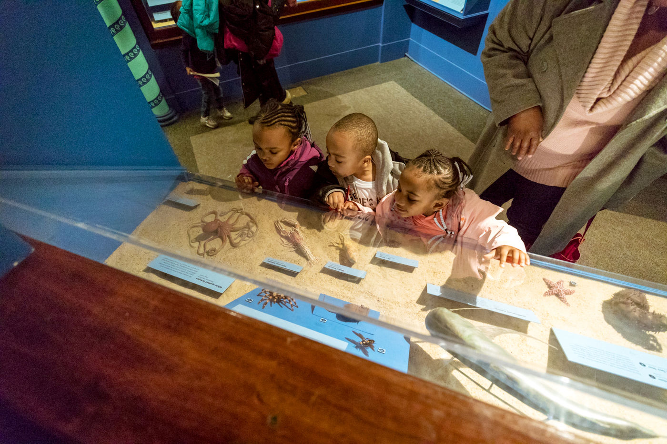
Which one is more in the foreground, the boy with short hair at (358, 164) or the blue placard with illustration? That would be the blue placard with illustration.
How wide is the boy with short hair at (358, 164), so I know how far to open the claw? Around 29.3 centimetres, I'd say.
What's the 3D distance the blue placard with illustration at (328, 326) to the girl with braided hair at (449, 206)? It comes to 59.9 centimetres.
